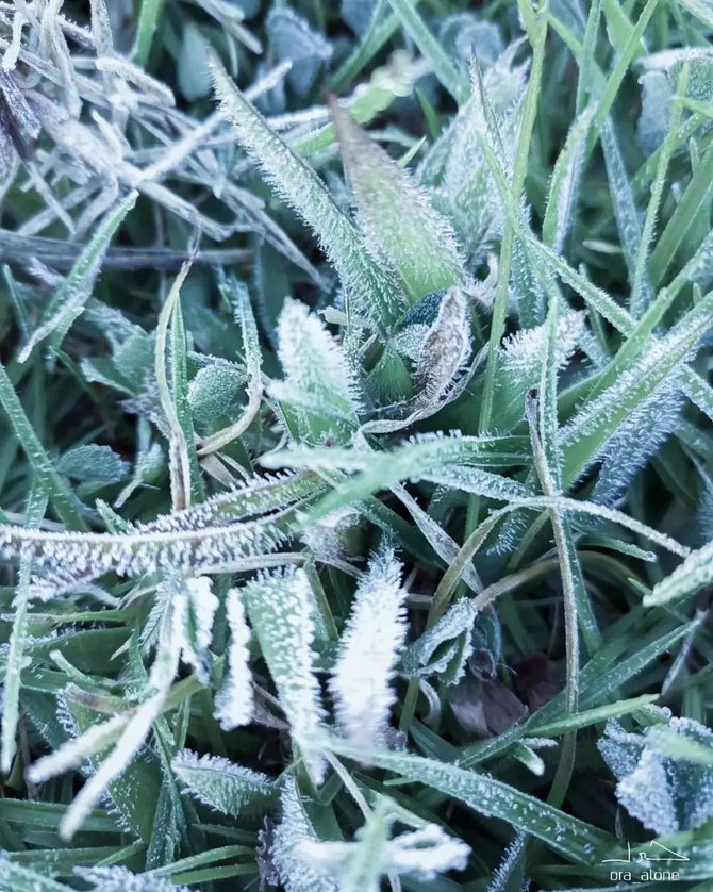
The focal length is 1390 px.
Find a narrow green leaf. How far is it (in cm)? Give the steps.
Location: (494, 802)
Endpoints: (330, 738), (609, 848)
Apparent span = sqrt((609 - 330)^2 + (848 - 738)^2) = 300 px
True span ≈ 3.6 cm
Distance = focal length * true span / apparent span = 1390 * 3.6 / 300 = 16.7 cm
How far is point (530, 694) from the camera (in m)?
0.194
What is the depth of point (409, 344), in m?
0.183
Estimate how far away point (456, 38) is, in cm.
22.5
